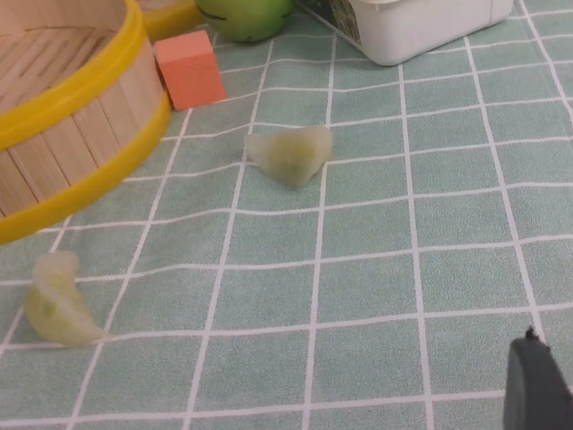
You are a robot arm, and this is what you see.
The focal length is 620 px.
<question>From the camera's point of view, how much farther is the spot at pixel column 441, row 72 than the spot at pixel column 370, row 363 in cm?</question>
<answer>16.0 centimeters</answer>
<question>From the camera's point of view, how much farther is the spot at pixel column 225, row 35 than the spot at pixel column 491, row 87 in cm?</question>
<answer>9.0 centimeters</answer>
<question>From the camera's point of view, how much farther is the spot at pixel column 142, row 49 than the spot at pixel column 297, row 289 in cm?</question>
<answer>10.6 centimeters</answer>
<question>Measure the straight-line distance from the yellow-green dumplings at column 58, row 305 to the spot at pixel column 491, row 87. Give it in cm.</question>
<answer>28.3 centimeters</answer>
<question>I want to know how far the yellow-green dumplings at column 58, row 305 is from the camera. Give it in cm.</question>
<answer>29.1 centimeters</answer>
